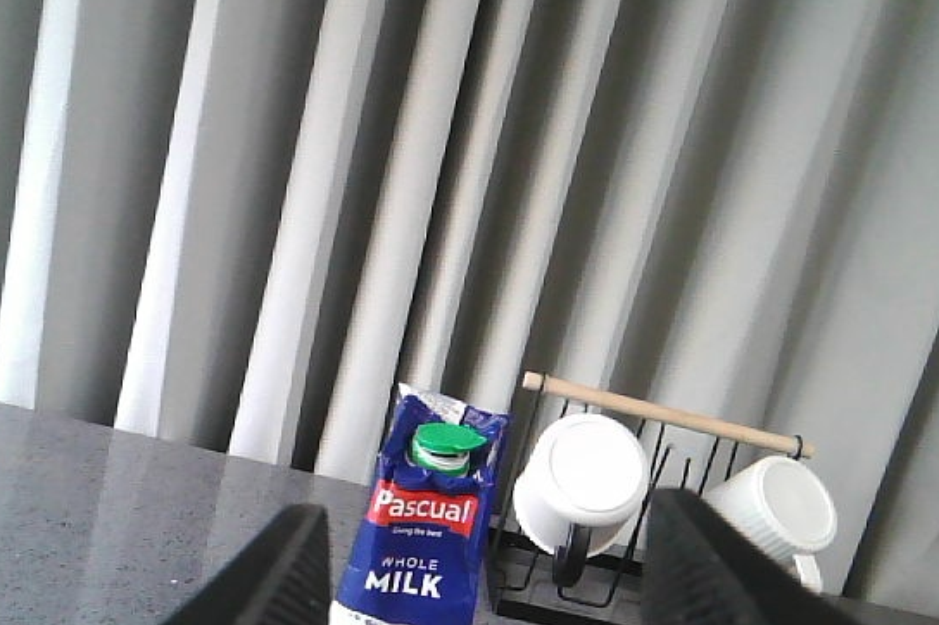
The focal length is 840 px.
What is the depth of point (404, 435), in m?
0.414
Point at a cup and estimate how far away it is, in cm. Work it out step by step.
Pixel: (580, 487)
Edges: (533, 543), (624, 428)
Size in the image = √((624 - 533)² + (543 - 428)²) = 147 px
True size ≈ 11.7 cm
Depth = focal length · true size / size in the image = 840 · 11.7 / 147 = 66.9 cm
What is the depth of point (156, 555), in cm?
60.5
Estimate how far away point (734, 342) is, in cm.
82.3
